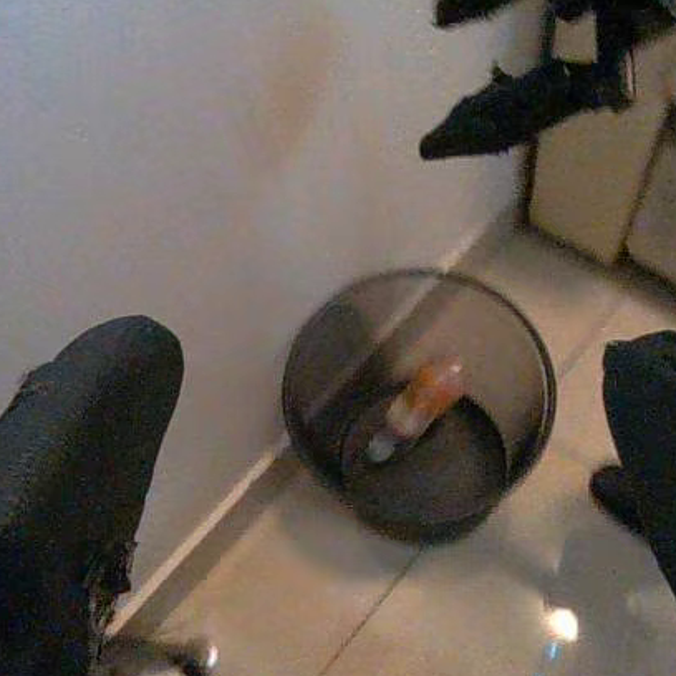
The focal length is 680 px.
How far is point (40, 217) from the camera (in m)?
0.35
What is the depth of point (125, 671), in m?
0.71
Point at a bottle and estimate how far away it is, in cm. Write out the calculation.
Position in the image: (431, 393)
Edge pixels: (366, 456), (460, 362)
Size in the image = sqrt((460 - 366)**2 + (456 - 362)**2) = 133 px
Real size ~ 16.3 cm
Distance = focal length * real size / size in the image = 680 * 16.3 / 133 = 83.3 cm
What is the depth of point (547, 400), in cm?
66.6
